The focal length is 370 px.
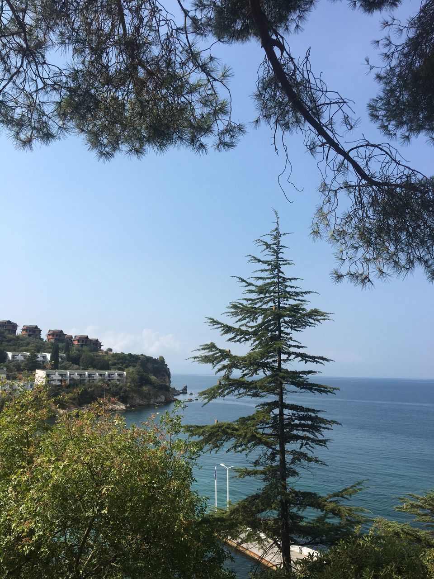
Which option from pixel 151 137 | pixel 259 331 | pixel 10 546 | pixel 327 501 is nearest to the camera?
pixel 10 546

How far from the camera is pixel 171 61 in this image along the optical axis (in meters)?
3.91

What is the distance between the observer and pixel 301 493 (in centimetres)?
853

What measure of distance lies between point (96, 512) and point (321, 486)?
933 inches

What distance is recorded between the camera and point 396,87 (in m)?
4.21

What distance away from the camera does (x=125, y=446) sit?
4664 mm

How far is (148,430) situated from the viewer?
595cm

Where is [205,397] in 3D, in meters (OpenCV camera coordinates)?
(-0.30, 2.75, 9.42)

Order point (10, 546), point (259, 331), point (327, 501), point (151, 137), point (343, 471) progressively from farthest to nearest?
point (343, 471), point (259, 331), point (327, 501), point (151, 137), point (10, 546)

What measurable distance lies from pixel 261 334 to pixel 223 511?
4.48 meters

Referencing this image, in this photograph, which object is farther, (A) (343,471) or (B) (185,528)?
(A) (343,471)

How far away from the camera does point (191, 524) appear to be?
468 cm

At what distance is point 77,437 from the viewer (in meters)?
4.64

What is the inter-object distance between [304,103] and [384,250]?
181cm

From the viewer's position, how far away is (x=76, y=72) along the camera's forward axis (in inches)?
148

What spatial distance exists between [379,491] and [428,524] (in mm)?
10861

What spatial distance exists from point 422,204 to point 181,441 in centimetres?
457

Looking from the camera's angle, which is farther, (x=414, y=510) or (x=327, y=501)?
(x=414, y=510)

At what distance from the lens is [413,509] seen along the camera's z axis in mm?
11305

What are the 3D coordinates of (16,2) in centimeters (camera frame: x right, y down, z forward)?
(-191, -274, 354)

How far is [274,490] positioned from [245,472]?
89cm

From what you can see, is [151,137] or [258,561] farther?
[258,561]

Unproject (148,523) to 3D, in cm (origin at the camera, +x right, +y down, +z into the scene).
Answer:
(-75, 258, 409)
